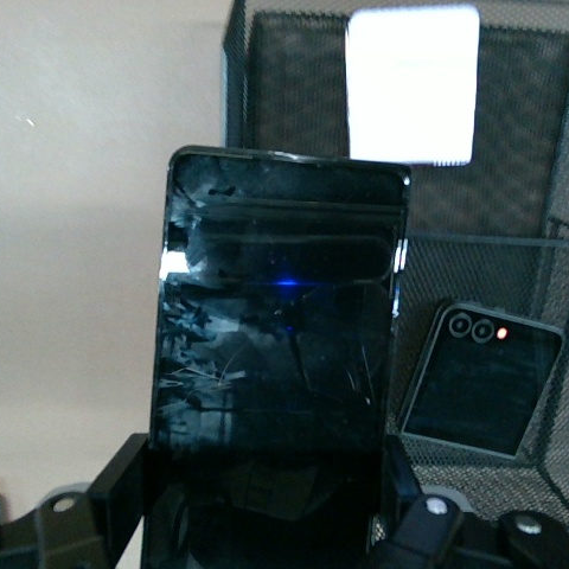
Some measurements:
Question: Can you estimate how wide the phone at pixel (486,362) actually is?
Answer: 7.2 centimetres

